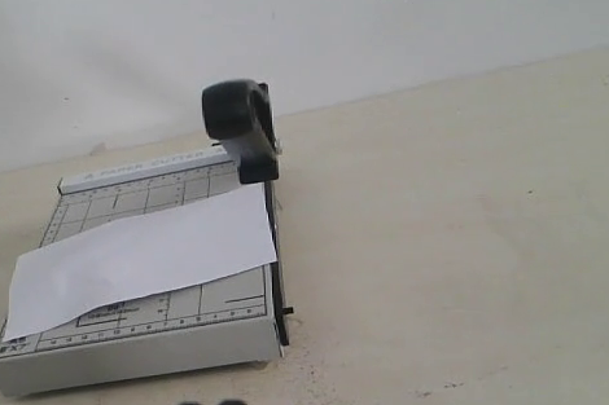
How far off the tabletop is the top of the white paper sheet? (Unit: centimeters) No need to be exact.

4 centimeters

